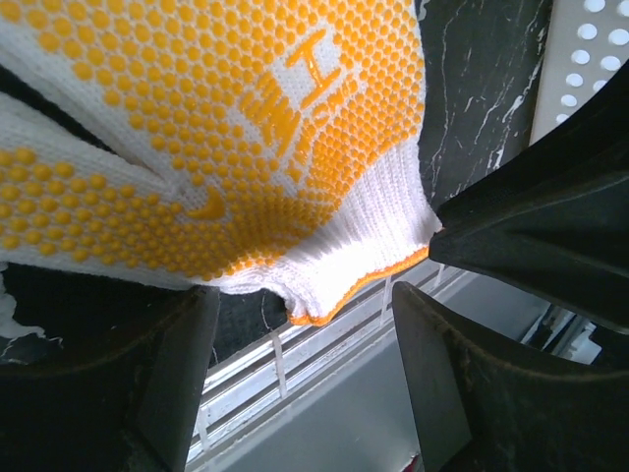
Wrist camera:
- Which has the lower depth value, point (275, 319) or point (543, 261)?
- Point (543, 261).
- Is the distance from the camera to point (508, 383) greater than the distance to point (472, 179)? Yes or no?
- No.
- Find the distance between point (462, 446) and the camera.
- 0.078 m.
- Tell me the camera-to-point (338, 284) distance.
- 0.171 m.
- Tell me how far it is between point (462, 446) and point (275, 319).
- 0.126 m.
